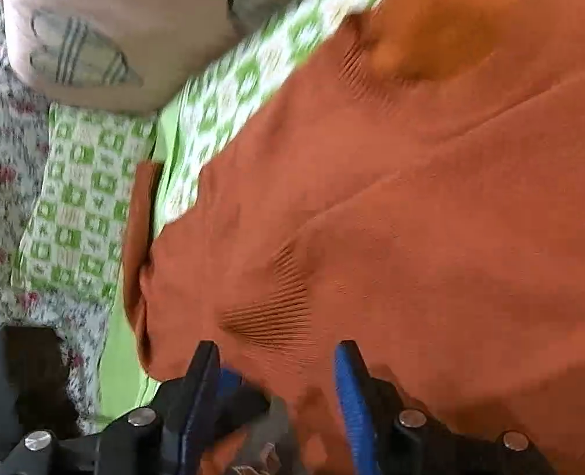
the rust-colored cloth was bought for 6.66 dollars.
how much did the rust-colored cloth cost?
it cost 6.66 dollars.
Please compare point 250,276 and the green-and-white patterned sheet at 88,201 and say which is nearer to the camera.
Point 250,276
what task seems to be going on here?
handling or folding laundry, it seems
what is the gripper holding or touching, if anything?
seems to be at the rust-colored cloth, grip unclear
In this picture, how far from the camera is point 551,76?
About 11.2 centimeters
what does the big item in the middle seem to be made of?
it looks like it's made of soft fabric.
